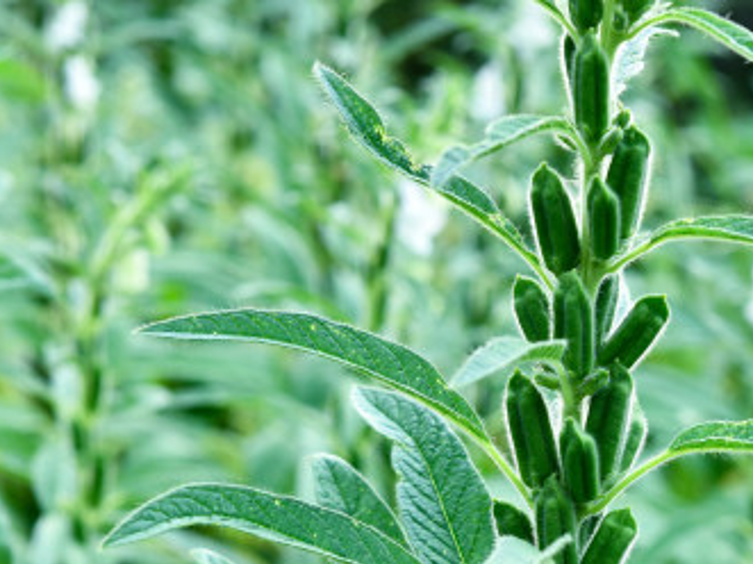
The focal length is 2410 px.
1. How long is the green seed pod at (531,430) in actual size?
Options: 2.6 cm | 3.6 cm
2.6 cm
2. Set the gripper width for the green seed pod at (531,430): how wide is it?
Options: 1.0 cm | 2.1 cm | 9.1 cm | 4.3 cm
1.0 cm
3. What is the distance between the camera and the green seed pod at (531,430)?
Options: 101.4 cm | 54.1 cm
54.1 cm
